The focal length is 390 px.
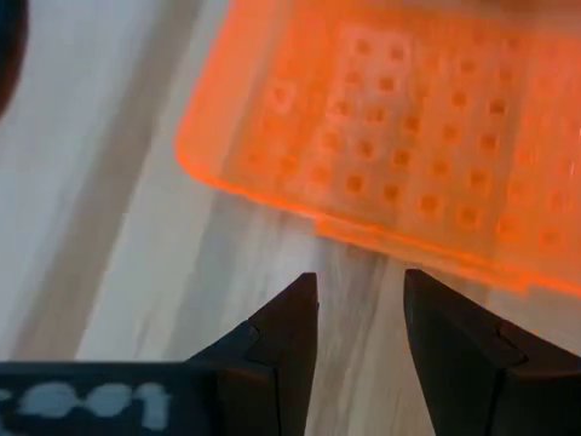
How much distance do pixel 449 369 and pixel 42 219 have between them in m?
0.216

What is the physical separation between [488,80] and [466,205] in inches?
2.51

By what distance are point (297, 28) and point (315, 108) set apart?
0.049 meters

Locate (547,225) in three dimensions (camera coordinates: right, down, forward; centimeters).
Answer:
(11.2, 0.3, 15.9)

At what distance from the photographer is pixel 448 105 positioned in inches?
7.14

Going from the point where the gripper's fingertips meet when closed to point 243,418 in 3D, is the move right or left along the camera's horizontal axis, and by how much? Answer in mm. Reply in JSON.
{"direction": "left", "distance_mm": 26}

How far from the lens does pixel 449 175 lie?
174mm

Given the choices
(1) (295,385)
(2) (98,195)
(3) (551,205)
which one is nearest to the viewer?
(1) (295,385)

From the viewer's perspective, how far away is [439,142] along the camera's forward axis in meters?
0.178

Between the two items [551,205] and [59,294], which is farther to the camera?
[59,294]

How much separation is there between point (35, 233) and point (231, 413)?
0.716ft

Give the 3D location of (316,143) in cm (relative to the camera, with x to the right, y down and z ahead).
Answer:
(1.3, -3.6, 19.2)

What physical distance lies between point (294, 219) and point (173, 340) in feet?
0.258

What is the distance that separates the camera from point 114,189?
0.212 m

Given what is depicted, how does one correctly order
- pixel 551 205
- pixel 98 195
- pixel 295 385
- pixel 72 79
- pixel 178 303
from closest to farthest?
pixel 295 385, pixel 551 205, pixel 178 303, pixel 98 195, pixel 72 79

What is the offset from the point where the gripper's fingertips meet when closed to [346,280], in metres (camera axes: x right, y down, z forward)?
(0.005, 0.008, 0.066)

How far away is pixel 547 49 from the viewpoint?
178 millimetres

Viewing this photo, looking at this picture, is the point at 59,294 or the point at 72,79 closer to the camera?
the point at 59,294

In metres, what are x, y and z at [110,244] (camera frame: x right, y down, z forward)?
(-0.089, 0.013, 0.204)

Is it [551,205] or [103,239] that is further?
[103,239]

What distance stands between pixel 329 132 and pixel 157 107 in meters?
0.096

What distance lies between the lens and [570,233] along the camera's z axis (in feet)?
0.513

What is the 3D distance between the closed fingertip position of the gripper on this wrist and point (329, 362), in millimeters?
72

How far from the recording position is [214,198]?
7.78 inches

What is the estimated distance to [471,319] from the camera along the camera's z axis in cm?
7.2

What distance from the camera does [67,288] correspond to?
204mm

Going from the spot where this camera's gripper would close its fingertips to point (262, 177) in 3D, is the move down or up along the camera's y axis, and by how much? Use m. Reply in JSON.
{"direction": "up", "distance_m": 0.040}
